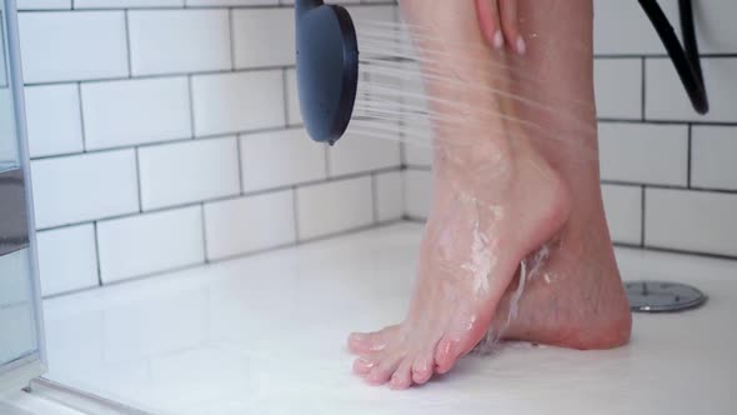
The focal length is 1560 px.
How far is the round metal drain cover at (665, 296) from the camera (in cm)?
165.3
